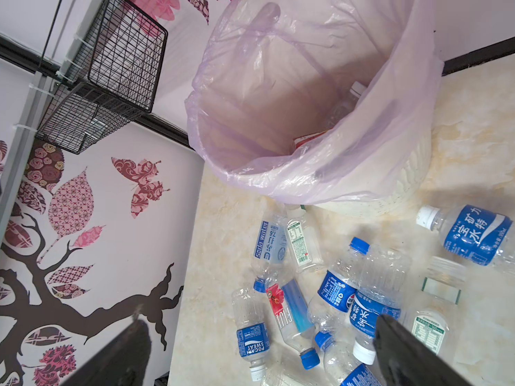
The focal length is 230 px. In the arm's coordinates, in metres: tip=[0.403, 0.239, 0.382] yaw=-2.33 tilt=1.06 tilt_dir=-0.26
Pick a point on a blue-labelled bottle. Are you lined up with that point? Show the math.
Blue-labelled bottle: at (331, 302)
Going straight down, the gripper lands at: (415, 308)
Gap right in the picture ≈ -0.108 m
Gap up in the picture ≈ 0.009 m
Picture right, in the arm's axes = (cos(yaw), sin(yaw)) = (cos(-2.33), sin(-2.33)) = (-0.688, -0.725)
Picture up, in the arm's axes = (-sin(yaw), cos(yaw)) = (0.725, -0.688)
Move = gap right × picture right + gap up × picture up = -0.108 × (-0.688, -0.725) + 0.009 × (0.725, -0.688) = (0.081, 0.072) m
Goal = tip + move = (0.403, 0.239) + (0.081, 0.072) = (0.484, 0.311) m
Distance to move = √(0.081² + 0.072²) = 0.108 m
Lined up (within 0.02 m)? 0.108 ≥ 0.02, so no
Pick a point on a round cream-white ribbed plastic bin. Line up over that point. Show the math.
Round cream-white ribbed plastic bin: at (414, 171)
Going straight down, the gripper lands at: (415, 308)
Gap right in the picture ≈ 0.050 m
Gap up in the picture ≈ 0.163 m
Picture right, in the arm's axes = (cos(yaw), sin(yaw)) = (cos(-2.33), sin(-2.33)) = (-0.688, -0.725)
Picture up, in the arm's axes = (-sin(yaw), cos(yaw)) = (0.725, -0.688)
Move = gap right × picture right + gap up × picture up = 0.050 × (-0.688, -0.725) + 0.163 × (0.725, -0.688) = (0.084, -0.148) m
Goal = tip + move = (0.403, 0.239) + (0.084, -0.148) = (0.487, 0.091) m
Distance to move = √(0.084² + (-0.148)²) = 0.170 m
Lined up before moving (within 0.02 m)? 0.170 ≥ 0.02, so no
